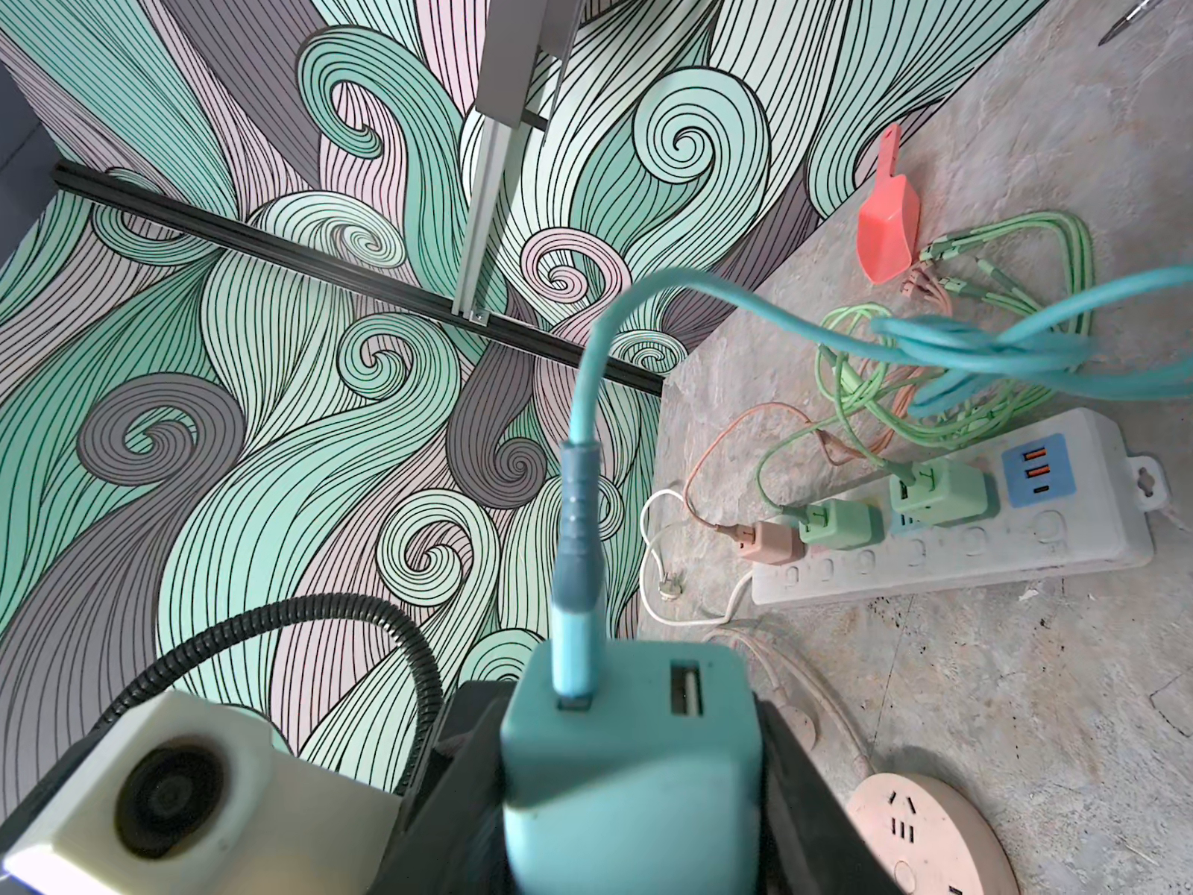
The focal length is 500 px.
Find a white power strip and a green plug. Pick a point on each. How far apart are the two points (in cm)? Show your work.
White power strip: pixel (1065, 523), depth ≈ 26.8 cm
Green plug: pixel (945, 495), depth ≈ 29.0 cm
Offset in the image plane ≈ 5.1 cm
Depth offset = 29.0 - 26.8 = 2.2 cm
Total distance = √(offset in the image plane² + depth offset²) = √(5.1² + 2.2²) = 5.6 cm
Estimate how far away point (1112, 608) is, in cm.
26.5
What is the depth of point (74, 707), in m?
0.563
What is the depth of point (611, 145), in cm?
59.4
